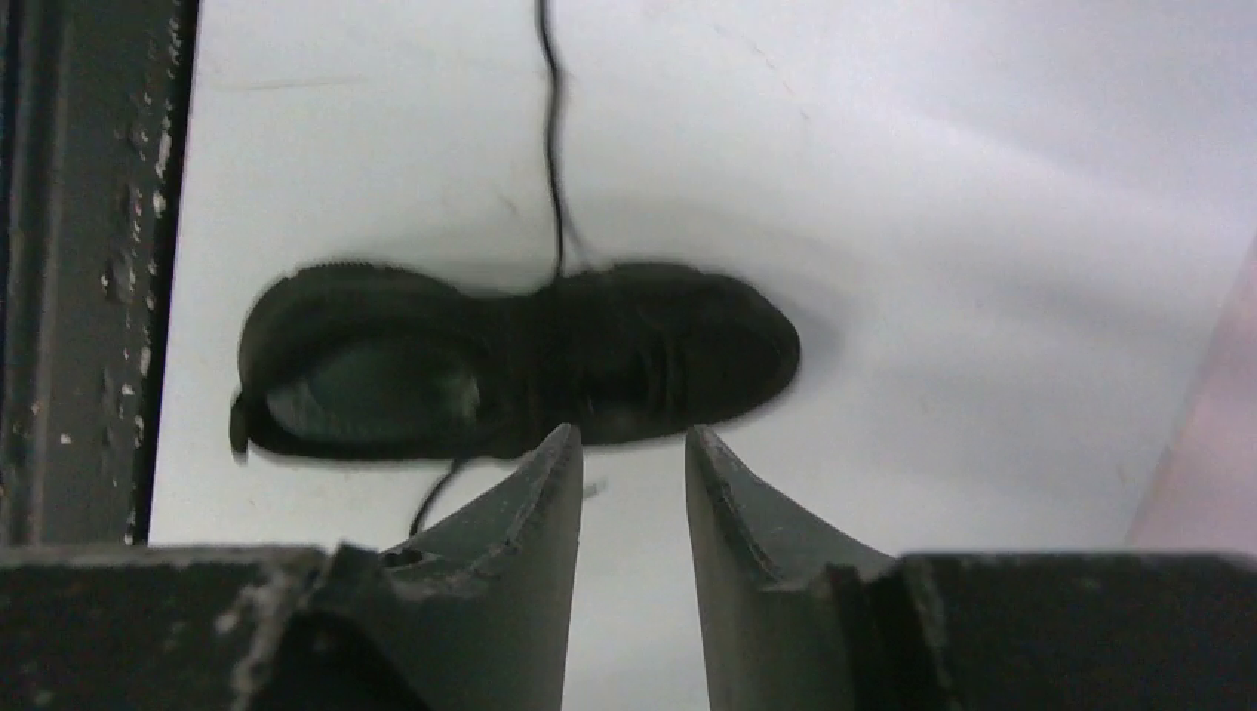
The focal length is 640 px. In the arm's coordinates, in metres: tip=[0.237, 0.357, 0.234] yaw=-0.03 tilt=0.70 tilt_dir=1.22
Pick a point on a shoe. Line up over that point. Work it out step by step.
Shoe: at (403, 369)
Going straight down, the gripper lands at: (553, 328)
Gap right in the picture ≈ -0.065 m
Gap up in the picture ≈ -0.016 m
Picture right, in the arm's axes = (cos(yaw), sin(yaw)) = (cos(-0.03), sin(-0.03)) = (1.000, -0.030)
Picture up, in the arm's axes = (-sin(yaw), cos(yaw)) = (0.030, 1.000)
Move = gap right * picture right + gap up * picture up = -0.065 * (1.000, -0.030) + (-0.016) * (0.030, 1.000) = (-0.065, -0.014) m
Goal = tip + move = (0.237, 0.357) + (-0.065, -0.014) = (0.172, 0.343) m
Distance to move = sqrt((-0.065)^2 + (-0.014)^2) = 0.066 m
Lined up to begin with (within 0.02 m)? 0.066 >= 0.02, so no
